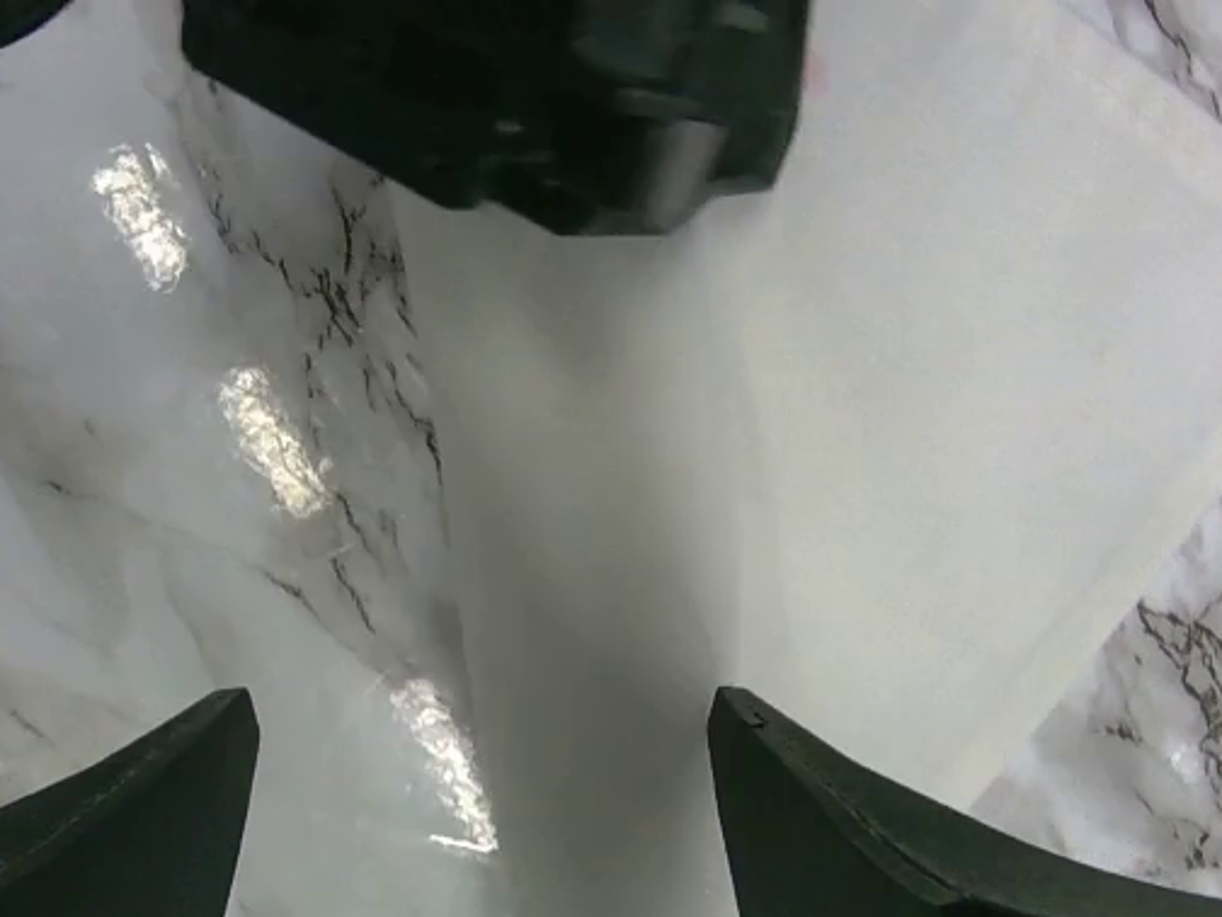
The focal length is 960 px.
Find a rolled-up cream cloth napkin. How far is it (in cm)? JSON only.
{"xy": [854, 447], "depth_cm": 19.0}
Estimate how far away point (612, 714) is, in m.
0.201
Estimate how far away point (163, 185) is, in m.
0.185
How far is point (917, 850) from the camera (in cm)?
8.3
